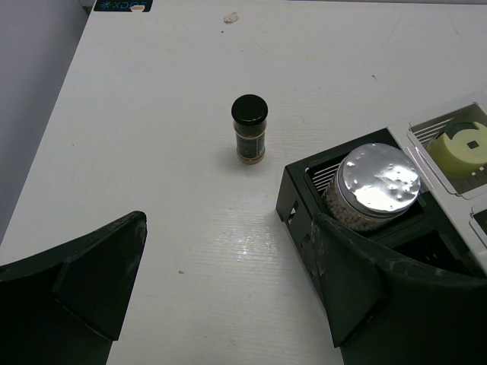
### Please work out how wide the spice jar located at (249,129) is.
0.035m

